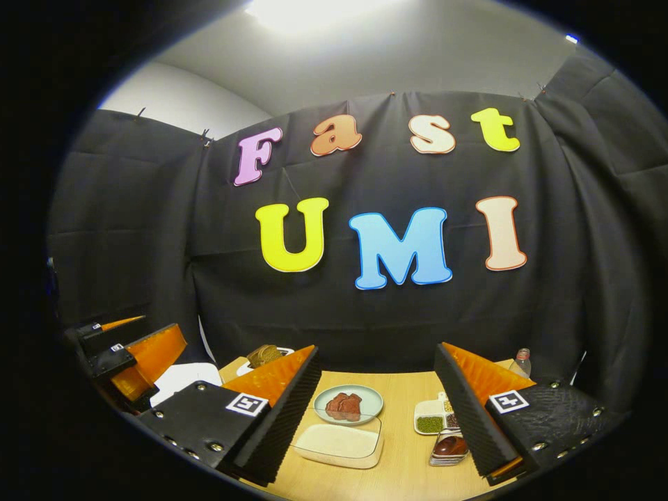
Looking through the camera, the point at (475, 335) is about 63.7 cm away.
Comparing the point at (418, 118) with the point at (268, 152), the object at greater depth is the point at (268, 152).
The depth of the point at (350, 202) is 82.5 cm.
